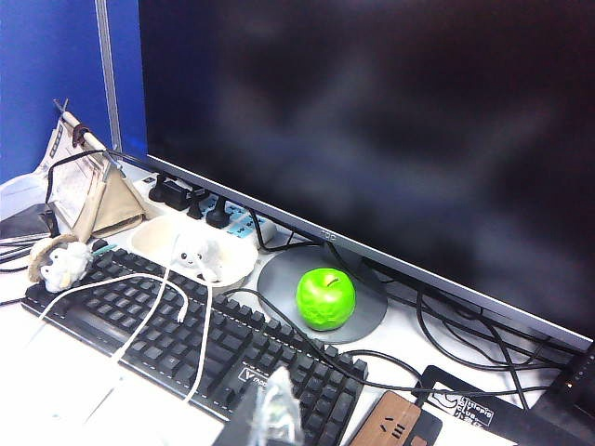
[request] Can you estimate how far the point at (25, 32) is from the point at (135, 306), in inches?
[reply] 18.2
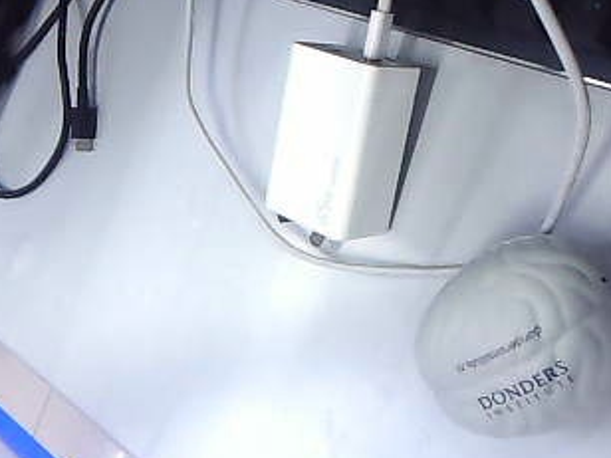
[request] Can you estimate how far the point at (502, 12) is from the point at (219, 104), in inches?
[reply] 6.7
